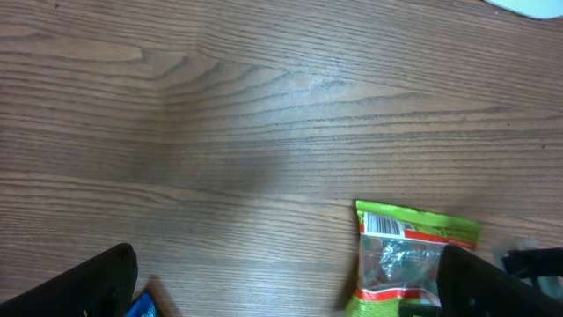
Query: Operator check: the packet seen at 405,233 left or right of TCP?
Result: Right
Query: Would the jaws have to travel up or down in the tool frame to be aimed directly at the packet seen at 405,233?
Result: Down
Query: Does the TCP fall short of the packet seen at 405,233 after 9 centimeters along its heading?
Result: Yes
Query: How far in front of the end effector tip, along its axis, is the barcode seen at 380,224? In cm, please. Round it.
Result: 17 centimeters
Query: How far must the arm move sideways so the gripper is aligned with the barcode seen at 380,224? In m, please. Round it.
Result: 0.10 meters right
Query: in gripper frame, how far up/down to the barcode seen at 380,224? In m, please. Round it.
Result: 0.12 meters down
